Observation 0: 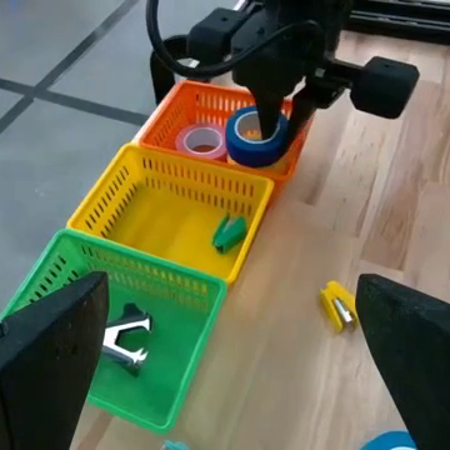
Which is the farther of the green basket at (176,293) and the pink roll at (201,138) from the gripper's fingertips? The pink roll.
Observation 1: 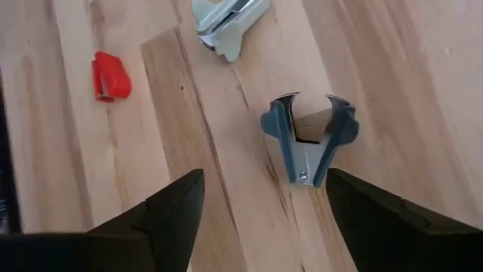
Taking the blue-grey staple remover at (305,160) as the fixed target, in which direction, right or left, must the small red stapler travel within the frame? Right.
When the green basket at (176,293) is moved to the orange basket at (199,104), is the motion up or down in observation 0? Up.
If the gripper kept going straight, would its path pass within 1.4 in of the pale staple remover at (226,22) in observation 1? No.
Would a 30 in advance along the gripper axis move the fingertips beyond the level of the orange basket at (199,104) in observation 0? Yes.
